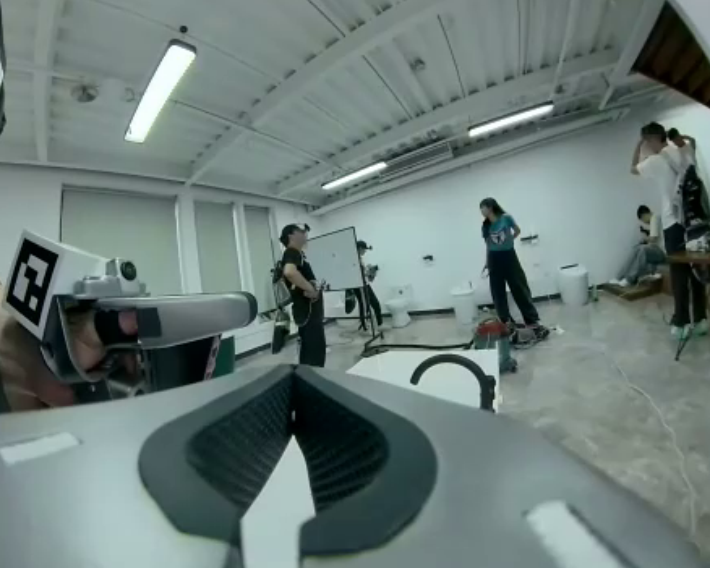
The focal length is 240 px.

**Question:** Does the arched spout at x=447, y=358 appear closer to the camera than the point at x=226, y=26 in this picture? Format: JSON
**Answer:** {"value": true}

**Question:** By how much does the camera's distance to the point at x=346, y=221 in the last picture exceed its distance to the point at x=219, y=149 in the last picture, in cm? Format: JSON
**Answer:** {"value_cm": 299}

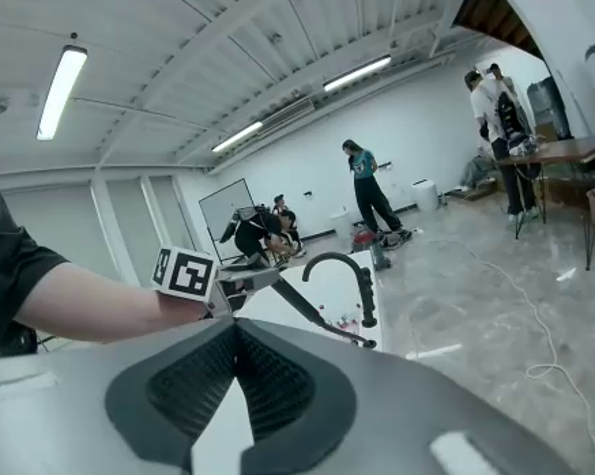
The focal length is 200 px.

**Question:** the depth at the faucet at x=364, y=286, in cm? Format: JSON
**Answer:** {"value_cm": 73}

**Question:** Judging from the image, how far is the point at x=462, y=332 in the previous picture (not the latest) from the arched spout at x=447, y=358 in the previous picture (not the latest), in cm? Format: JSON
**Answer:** {"value_cm": 311}

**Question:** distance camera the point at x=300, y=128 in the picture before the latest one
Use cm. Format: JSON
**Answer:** {"value_cm": 262}

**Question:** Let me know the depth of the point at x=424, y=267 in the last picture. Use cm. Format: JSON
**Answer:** {"value_cm": 210}

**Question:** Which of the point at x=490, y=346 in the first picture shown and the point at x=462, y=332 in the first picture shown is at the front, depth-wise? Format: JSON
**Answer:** {"value": "point at x=490, y=346 in the first picture shown"}

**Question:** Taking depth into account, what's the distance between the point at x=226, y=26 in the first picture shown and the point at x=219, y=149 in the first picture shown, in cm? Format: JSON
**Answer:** {"value_cm": 157}

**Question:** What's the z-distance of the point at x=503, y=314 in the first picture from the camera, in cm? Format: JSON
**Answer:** {"value_cm": 293}

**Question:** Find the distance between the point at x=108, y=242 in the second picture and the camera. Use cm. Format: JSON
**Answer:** {"value_cm": 247}

